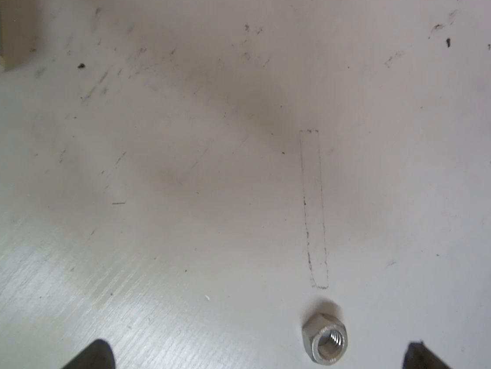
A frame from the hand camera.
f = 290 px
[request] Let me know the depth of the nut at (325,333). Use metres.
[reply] About 0.175 metres from the camera.
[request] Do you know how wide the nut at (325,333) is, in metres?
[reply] roughly 0.028 metres
